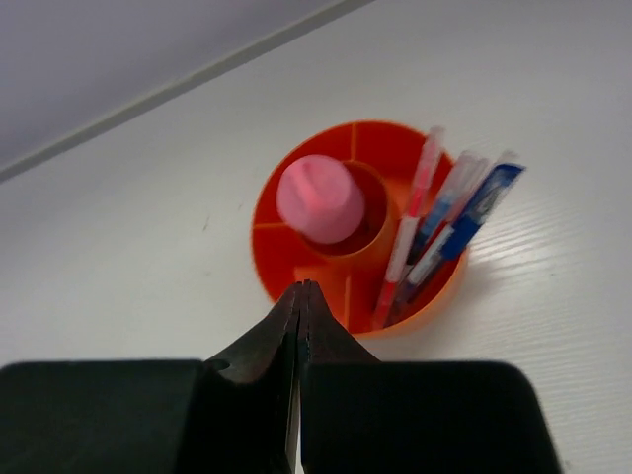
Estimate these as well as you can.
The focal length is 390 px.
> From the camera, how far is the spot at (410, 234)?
23.1 cm
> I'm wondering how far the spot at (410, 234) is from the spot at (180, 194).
30.7 cm
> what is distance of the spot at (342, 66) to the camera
41.7 cm
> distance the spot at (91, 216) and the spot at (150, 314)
17.2 cm
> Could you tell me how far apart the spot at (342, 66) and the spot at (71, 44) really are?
31.9 cm
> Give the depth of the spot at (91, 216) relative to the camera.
49.0 cm
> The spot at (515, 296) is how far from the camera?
29.7 cm
